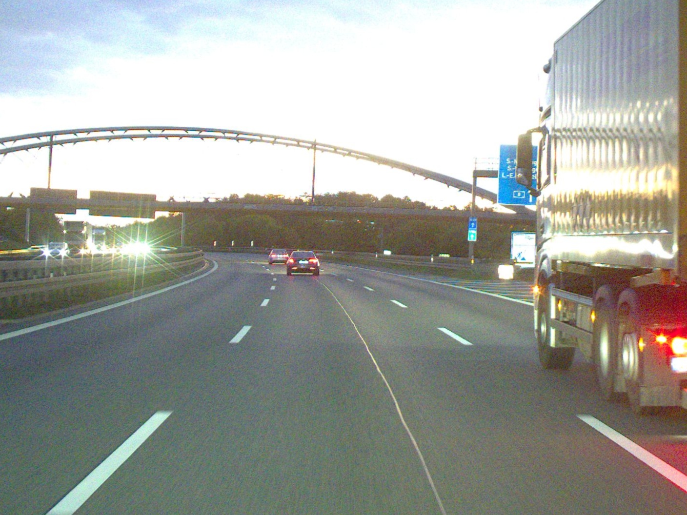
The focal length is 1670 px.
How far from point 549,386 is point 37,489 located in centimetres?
875

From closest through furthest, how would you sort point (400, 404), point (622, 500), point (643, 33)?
point (622, 500) → point (643, 33) → point (400, 404)

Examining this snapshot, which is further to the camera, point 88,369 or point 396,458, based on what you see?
point 88,369

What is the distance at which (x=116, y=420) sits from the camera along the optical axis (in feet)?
47.9

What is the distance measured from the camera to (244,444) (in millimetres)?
12854

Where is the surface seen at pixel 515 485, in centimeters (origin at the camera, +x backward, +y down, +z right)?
(-1070, 145, 110)

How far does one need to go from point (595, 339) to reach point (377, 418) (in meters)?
4.78

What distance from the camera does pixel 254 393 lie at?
17356 millimetres

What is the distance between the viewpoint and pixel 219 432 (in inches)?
538

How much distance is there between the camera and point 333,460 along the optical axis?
11.9m

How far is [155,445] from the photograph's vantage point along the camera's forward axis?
12745 mm

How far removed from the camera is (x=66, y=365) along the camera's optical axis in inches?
830

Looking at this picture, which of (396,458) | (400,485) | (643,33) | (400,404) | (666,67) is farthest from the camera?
(400,404)

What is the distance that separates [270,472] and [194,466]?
0.61 metres

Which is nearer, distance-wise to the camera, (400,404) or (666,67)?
(666,67)

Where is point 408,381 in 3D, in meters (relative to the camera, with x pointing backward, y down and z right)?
(-18.99, 1.40, 0.74)

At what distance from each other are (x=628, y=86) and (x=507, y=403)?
10.7 ft

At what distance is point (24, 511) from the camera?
957cm

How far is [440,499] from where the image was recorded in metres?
10.2

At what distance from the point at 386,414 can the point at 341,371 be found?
17.3 ft

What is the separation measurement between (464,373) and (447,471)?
848 cm

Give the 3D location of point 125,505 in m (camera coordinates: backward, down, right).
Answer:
(-9.81, 1.44, -1.28)

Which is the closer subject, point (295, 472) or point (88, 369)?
point (295, 472)
